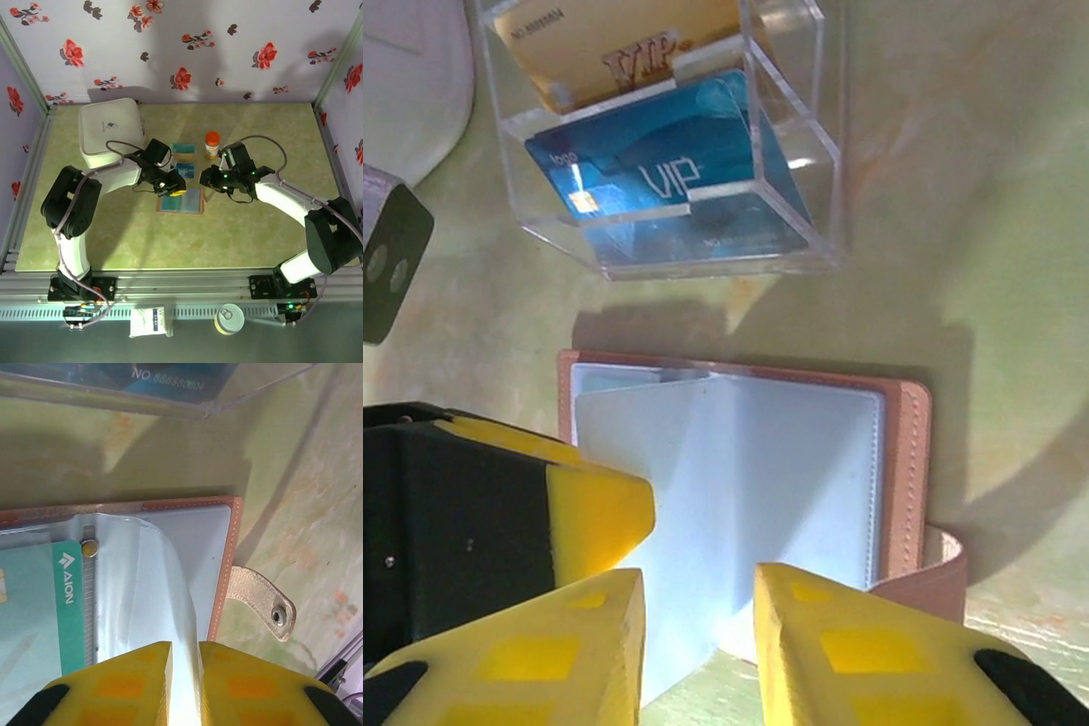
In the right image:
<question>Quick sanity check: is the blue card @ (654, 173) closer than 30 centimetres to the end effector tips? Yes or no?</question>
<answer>yes</answer>
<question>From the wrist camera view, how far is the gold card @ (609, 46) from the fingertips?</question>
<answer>156 millimetres</answer>
